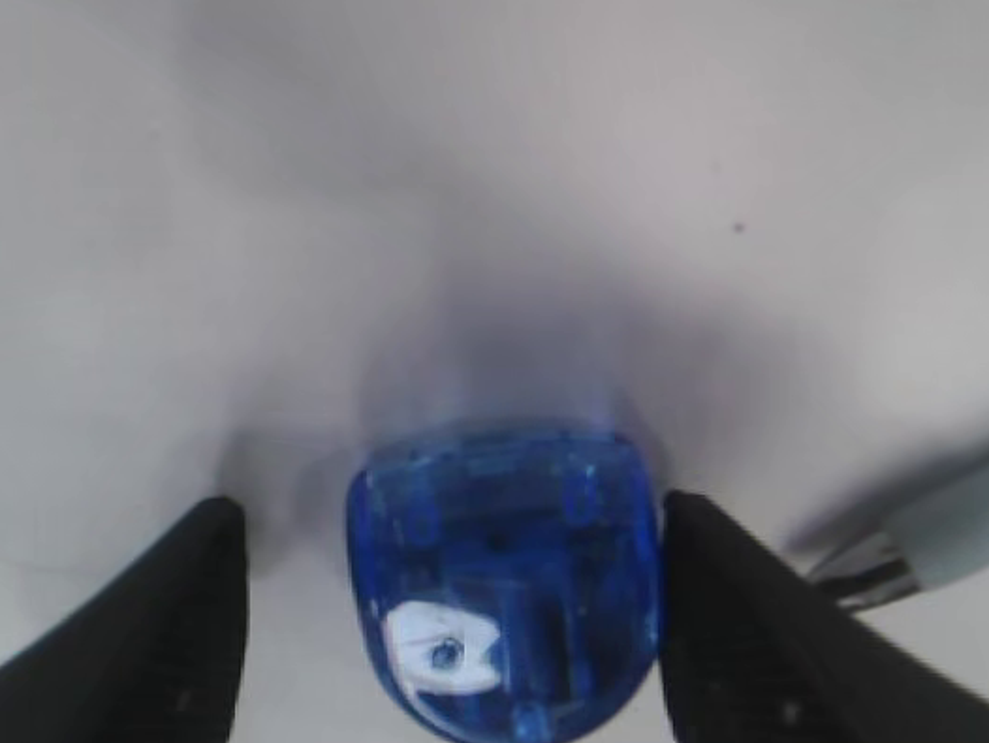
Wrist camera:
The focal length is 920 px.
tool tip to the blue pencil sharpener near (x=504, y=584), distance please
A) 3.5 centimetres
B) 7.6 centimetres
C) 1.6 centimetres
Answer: C
